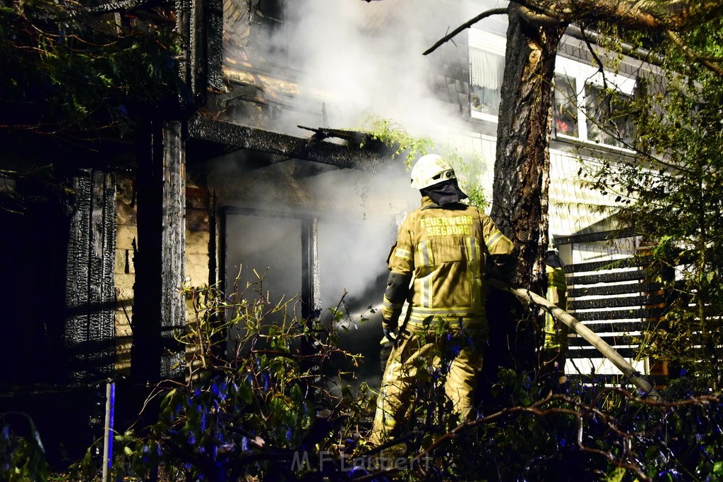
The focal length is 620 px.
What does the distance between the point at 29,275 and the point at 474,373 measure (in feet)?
15.3

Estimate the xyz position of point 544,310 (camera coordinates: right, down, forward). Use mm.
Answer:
(1294, 489, 4367)

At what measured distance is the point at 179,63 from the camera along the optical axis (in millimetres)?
5688

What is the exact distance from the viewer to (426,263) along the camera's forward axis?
4.81 metres

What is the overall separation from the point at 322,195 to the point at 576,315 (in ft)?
13.6

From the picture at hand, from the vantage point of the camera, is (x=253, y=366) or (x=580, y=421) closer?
(x=580, y=421)

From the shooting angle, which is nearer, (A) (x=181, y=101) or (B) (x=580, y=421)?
(B) (x=580, y=421)

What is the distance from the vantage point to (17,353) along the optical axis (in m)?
6.21

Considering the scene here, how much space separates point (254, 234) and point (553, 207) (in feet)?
21.0

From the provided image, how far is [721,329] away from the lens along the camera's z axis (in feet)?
15.7

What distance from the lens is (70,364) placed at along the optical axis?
20.6 ft

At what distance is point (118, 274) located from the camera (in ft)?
22.7

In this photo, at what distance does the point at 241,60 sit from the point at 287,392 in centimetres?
639

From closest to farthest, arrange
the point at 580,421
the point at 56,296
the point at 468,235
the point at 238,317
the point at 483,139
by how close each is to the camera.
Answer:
the point at 580,421
the point at 238,317
the point at 468,235
the point at 56,296
the point at 483,139

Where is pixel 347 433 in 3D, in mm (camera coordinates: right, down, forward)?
(-74, 992, 3184)

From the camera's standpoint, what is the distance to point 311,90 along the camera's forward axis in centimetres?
935

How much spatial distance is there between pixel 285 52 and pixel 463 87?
406cm

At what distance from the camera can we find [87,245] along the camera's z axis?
257 inches

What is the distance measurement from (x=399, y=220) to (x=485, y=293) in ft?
16.2

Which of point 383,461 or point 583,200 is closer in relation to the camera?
point 383,461

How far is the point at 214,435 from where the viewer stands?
203 cm

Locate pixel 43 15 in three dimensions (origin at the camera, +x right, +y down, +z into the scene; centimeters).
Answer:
(-259, -184, 504)

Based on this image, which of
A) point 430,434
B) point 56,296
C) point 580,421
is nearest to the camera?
point 580,421
